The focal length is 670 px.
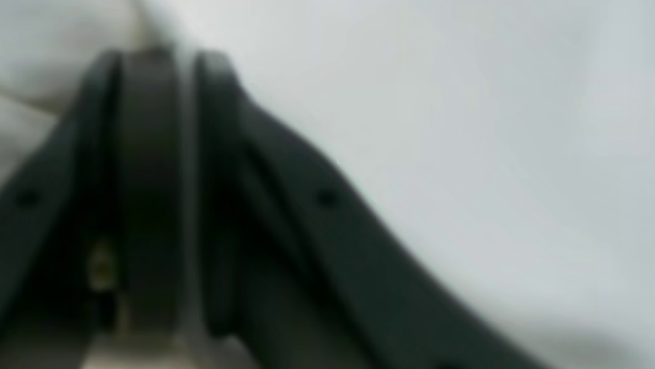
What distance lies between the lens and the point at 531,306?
14.0 centimetres

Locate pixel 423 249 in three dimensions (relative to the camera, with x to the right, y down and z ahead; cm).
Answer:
(1.7, 1.2, 14.0)

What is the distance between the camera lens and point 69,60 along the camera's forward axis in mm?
120

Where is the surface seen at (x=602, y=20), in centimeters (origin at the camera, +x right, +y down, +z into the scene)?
(5.0, -3.1, 13.8)

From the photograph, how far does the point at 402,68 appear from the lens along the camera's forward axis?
0.138 metres

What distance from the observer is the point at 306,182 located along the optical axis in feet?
0.291

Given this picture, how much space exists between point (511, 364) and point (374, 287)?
1.4 centimetres

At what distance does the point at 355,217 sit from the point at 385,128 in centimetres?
5.7

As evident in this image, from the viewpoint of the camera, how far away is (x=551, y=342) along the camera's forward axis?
140 mm

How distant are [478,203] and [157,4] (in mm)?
73

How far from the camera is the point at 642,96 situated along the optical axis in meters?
0.139

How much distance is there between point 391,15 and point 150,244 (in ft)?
0.233

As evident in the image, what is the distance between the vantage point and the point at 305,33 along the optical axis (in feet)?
0.451

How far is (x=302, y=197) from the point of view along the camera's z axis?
8.6cm

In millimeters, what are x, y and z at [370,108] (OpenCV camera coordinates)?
(8, -15, 138)

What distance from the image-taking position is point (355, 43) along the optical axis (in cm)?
13.8
